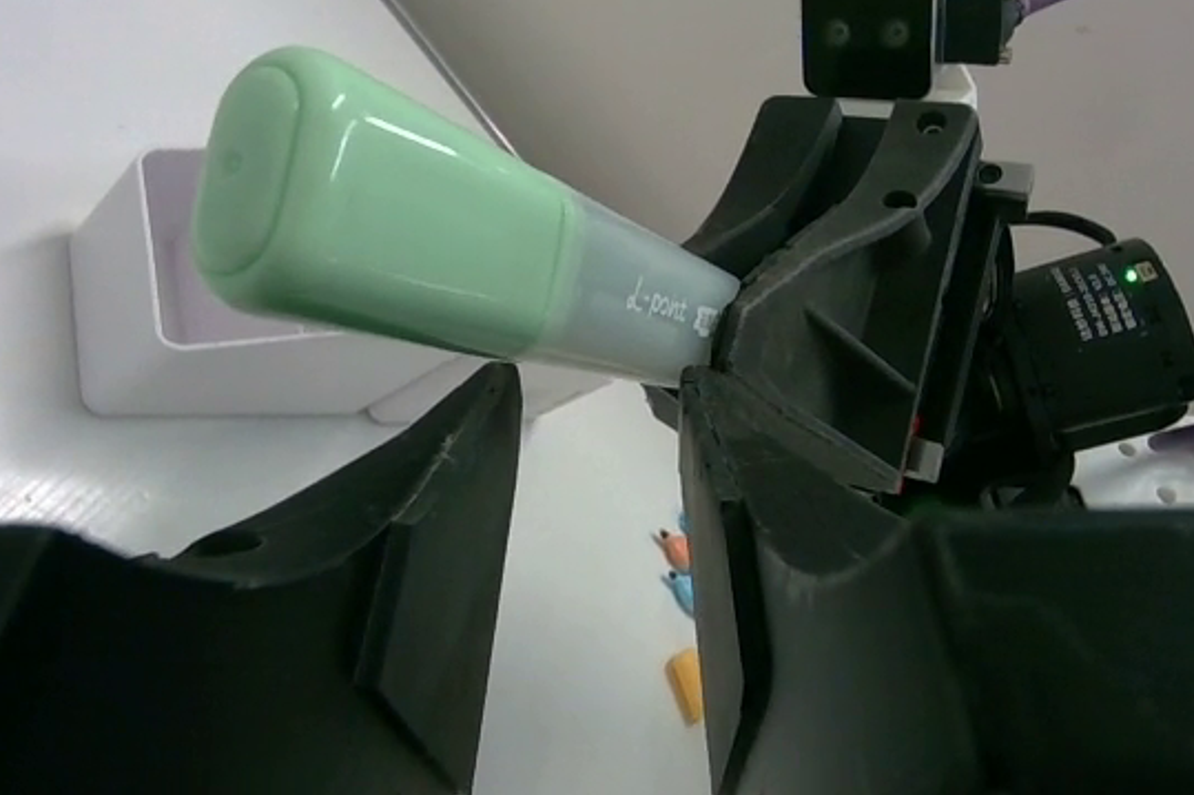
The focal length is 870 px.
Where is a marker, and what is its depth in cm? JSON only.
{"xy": [390, 231], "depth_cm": 9.4}
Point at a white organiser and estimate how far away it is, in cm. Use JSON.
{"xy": [125, 322], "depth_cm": 33.9}
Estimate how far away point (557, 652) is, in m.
0.504
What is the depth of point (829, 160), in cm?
23.0
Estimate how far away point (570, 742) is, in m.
0.481
